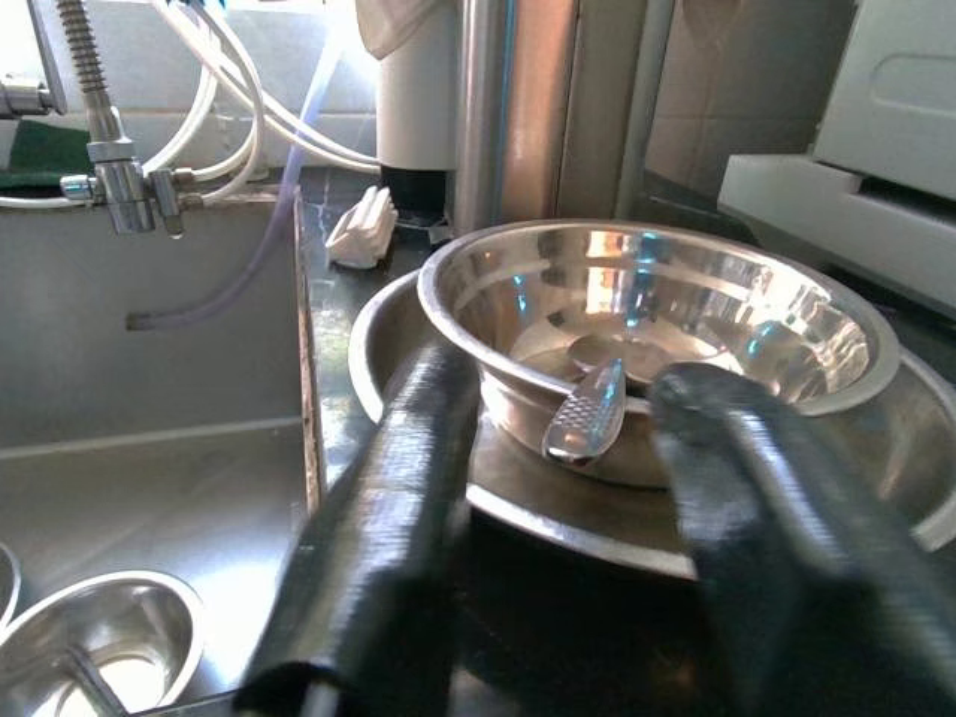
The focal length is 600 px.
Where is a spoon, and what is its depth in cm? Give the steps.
Position in the image: (587, 407)
Opposite edges: (569, 396), (619, 434)
Span in the image = √((619 - 569)² + (434 - 396)²) = 63 px
True span ≈ 1.6 cm
Distance = focal length · true span / span in the image = 600 · 1.6 / 63 = 15.2 cm
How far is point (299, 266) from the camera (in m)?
0.353
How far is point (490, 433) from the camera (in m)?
0.197
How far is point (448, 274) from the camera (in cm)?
20.8
